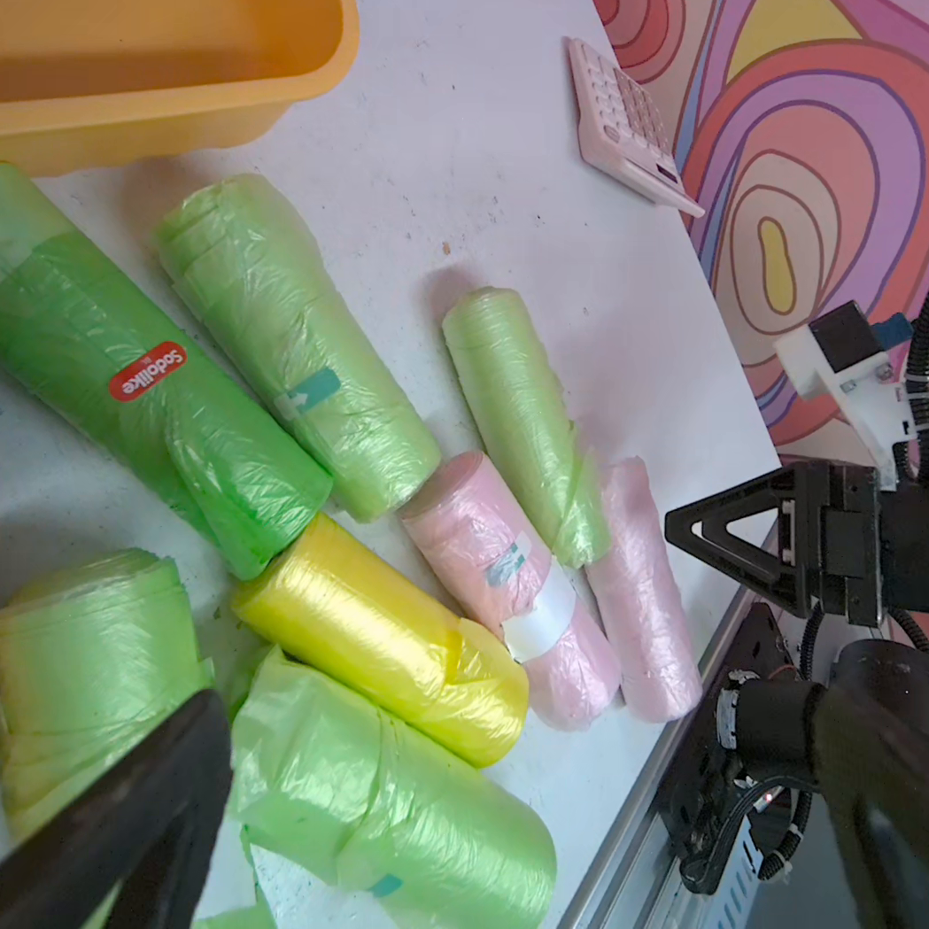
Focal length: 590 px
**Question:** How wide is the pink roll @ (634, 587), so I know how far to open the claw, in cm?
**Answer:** 4.8 centimetres

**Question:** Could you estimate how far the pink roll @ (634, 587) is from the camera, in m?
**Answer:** 0.352 metres

